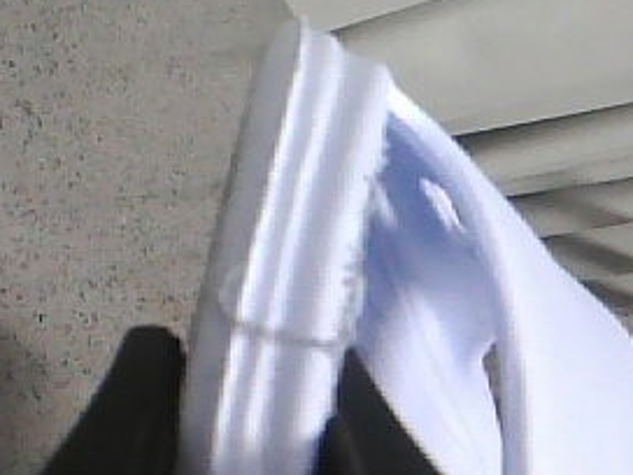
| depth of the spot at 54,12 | 42.3 centimeters. |
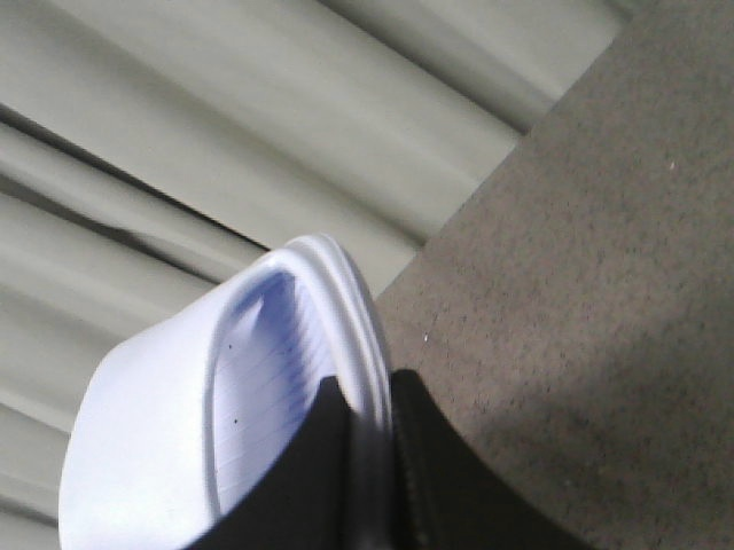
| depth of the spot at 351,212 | 62.3 centimeters. |
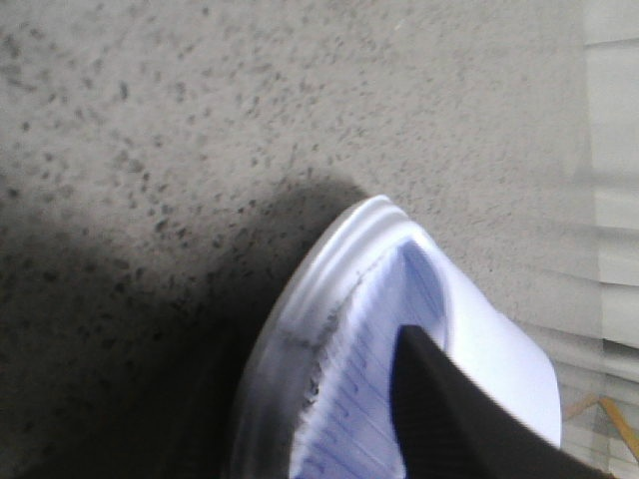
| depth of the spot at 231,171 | 12.2 centimeters. |
